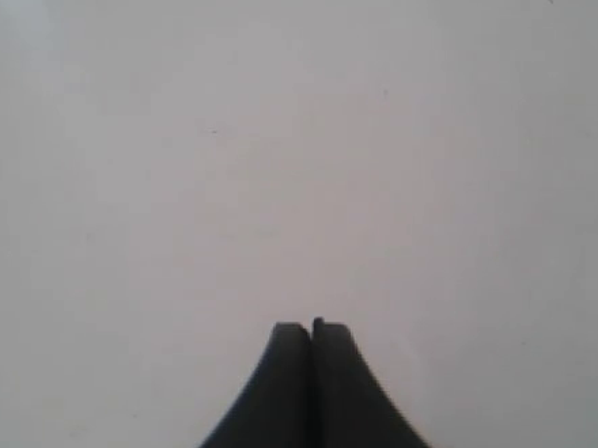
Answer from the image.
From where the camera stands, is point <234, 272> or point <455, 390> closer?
point <455, 390>
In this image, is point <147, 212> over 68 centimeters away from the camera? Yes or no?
No.
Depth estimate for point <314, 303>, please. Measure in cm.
24.8
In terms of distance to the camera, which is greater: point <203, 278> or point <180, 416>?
point <203, 278>
